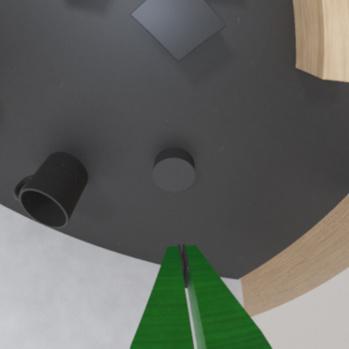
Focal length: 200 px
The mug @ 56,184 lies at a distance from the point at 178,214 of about 21.0 centimeters.
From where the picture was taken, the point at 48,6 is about 14.6 centimeters away.
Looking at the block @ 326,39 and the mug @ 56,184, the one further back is the mug.
